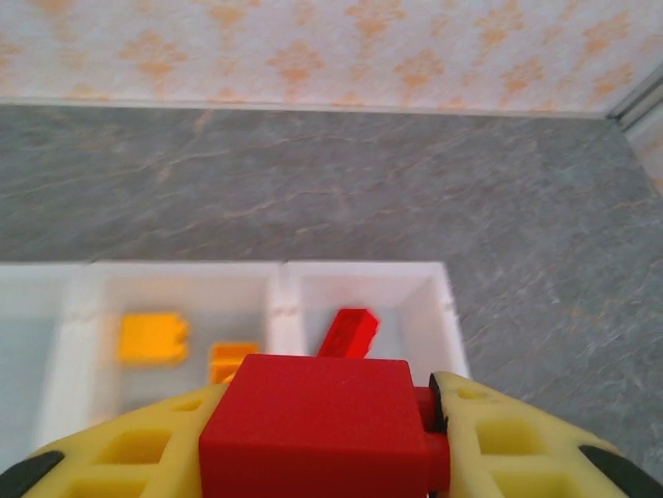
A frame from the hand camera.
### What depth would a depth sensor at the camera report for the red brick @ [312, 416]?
~6.8 centimeters

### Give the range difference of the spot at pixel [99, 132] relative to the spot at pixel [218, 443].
~32.3 centimeters

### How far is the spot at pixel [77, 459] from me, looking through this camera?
~6.1 centimeters

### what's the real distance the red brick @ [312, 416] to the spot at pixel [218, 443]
~1.6 centimeters

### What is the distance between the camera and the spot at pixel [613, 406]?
~36.9 centimeters

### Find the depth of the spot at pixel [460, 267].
~40.1 centimeters

